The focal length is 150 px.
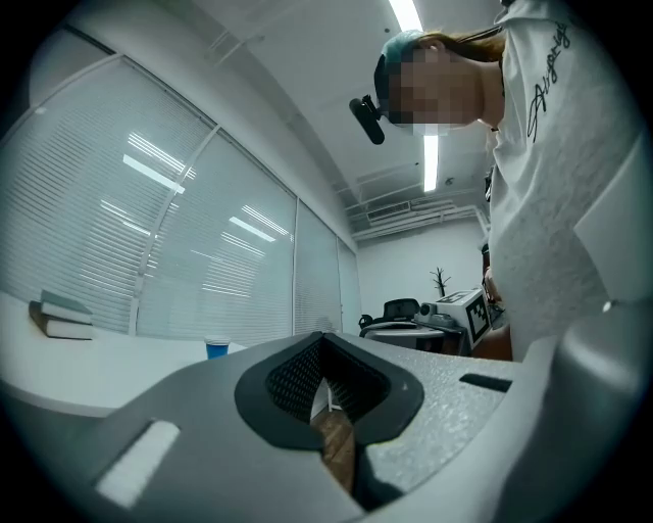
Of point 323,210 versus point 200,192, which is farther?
point 323,210

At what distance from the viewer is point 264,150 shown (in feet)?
4.479

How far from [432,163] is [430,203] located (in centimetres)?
149.1

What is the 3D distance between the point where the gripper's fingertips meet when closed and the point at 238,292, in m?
1.008

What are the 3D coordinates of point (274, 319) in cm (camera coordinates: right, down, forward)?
(-40.4, 50.5, 112.6)

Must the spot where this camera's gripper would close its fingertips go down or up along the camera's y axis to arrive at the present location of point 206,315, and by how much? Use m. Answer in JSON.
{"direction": "down", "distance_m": 0.278}

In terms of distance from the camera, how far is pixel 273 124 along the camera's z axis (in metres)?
1.565

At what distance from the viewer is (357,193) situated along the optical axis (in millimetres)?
3212

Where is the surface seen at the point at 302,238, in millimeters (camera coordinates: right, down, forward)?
(-271, -195, 1737)

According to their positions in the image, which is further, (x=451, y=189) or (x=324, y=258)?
(x=451, y=189)

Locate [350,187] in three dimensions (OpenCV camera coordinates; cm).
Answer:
(51.3, -143.5, 305.2)

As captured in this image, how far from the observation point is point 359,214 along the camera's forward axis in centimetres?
377.7

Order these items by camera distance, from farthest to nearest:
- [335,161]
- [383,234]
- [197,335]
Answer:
1. [383,234]
2. [335,161]
3. [197,335]

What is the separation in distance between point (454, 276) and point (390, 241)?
168.0 centimetres

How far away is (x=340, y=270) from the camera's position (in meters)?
2.590

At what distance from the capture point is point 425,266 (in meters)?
3.043

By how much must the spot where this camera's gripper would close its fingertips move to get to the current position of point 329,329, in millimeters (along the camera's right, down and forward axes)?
(29, 882, 1710)

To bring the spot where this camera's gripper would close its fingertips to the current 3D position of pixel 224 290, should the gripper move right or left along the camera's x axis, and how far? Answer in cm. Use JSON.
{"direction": "left", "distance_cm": 62.9}

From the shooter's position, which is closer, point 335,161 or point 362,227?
point 335,161

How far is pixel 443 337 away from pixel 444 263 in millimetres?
3650

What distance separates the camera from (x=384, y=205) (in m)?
3.530

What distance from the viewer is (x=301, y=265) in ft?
5.264

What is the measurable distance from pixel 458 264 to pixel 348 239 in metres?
2.512

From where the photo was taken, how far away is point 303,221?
1.833 m

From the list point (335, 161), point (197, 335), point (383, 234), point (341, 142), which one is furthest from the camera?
point (383, 234)

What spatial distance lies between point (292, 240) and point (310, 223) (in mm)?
525

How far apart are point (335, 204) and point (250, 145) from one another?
2097 millimetres
